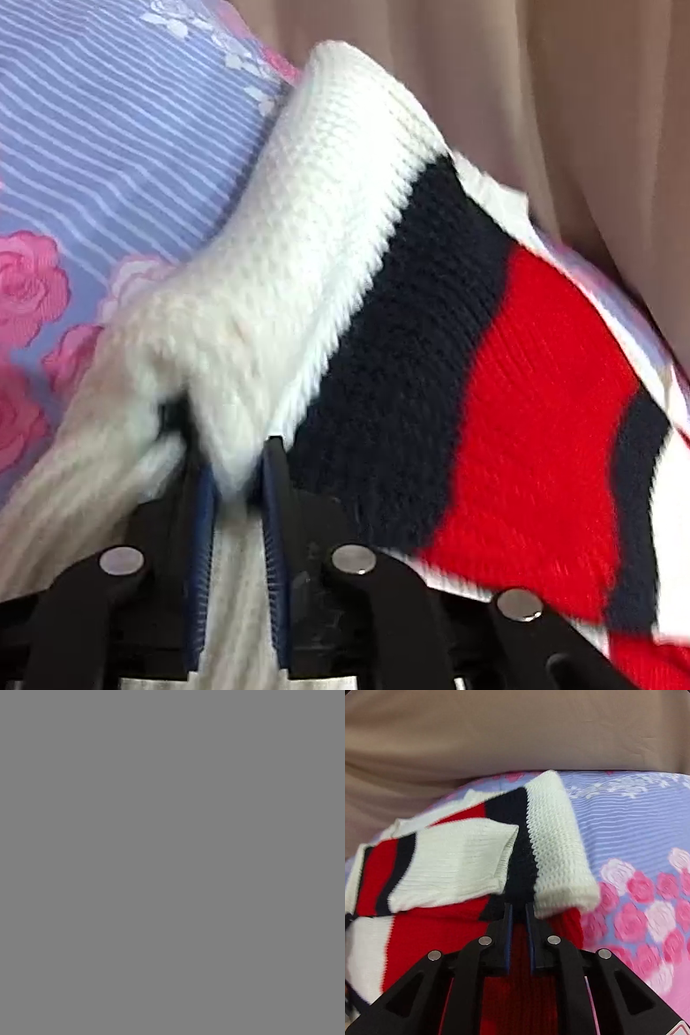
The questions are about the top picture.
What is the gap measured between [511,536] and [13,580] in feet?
0.471

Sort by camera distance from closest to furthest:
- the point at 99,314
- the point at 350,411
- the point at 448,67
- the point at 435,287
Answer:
the point at 99,314 < the point at 350,411 < the point at 435,287 < the point at 448,67

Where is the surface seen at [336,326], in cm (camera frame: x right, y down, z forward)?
(-0.3, -0.5, 15.3)

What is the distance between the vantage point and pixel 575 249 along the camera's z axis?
16.49 inches

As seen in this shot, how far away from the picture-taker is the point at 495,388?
184 mm

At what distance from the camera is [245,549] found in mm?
114

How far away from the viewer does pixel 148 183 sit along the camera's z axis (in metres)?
0.149

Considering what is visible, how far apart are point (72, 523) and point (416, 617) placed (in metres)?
0.066

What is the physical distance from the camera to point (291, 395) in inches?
5.24

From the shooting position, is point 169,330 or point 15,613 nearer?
point 15,613

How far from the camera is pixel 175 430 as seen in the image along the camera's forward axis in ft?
0.349

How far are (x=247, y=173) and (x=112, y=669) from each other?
0.159m

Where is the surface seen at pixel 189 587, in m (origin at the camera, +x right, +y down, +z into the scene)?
(-0.022, 0.038, 0.075)

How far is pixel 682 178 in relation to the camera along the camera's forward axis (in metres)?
0.305

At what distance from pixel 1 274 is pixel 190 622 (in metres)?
0.091

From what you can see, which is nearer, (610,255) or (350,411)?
(350,411)

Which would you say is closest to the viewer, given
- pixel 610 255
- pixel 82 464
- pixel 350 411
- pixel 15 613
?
pixel 15 613

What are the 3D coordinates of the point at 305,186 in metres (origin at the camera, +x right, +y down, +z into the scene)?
(-0.011, -0.047, 0.158)

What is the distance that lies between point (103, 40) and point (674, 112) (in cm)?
32.4

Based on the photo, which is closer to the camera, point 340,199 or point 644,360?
point 340,199

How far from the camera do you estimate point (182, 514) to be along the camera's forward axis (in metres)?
0.090

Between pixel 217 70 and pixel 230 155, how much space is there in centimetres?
5.0

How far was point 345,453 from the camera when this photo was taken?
14.0 centimetres
